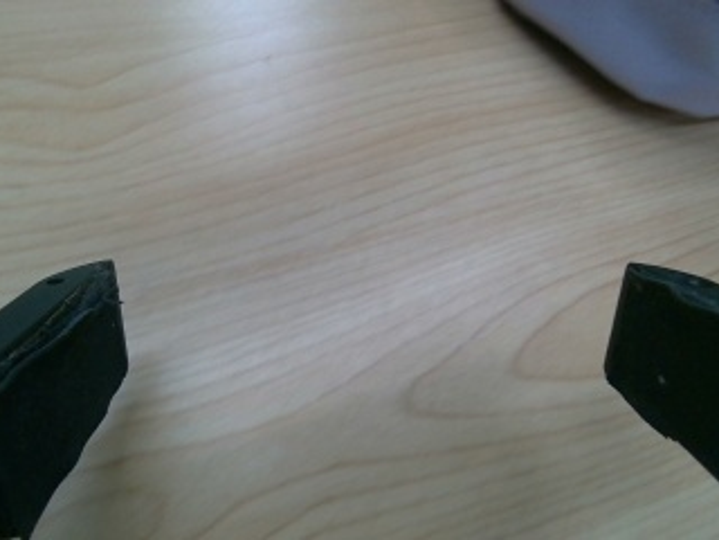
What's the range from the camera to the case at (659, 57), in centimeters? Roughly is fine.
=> 16 cm
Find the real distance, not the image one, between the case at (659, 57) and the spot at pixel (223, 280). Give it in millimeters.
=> 154 mm
